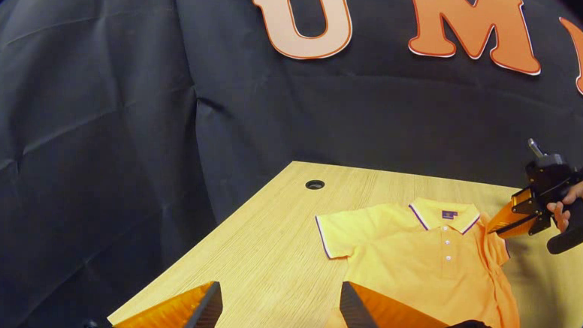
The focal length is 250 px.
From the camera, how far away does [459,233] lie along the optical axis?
0.401 meters

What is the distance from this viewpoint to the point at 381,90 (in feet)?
1.998

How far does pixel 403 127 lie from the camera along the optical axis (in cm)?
63.3

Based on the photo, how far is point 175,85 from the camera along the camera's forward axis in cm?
71.7

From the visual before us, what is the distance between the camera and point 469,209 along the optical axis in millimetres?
462

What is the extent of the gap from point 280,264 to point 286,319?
13.5 centimetres

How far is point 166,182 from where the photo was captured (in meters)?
0.711

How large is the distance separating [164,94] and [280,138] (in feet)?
1.435

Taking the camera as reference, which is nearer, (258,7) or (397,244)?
(397,244)

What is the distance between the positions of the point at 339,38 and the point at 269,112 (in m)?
0.363

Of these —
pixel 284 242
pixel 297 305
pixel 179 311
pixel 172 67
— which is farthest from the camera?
pixel 172 67

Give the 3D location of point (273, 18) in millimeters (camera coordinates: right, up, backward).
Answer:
(-47, 518, -619)

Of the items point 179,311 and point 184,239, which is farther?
point 184,239

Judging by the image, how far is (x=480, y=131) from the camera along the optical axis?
507 millimetres

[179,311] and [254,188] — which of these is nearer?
[179,311]

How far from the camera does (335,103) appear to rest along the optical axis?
27.56 inches

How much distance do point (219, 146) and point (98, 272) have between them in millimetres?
635

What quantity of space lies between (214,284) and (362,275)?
12.68 inches

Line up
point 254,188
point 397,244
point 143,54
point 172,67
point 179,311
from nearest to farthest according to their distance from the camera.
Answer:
point 179,311, point 397,244, point 143,54, point 172,67, point 254,188

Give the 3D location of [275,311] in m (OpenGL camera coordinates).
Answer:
(-0.023, -0.264, -0.314)

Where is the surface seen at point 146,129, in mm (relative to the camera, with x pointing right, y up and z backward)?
(-442, 131, -640)

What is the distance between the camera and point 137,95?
59.8 cm

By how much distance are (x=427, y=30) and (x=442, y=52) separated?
0.245 feet
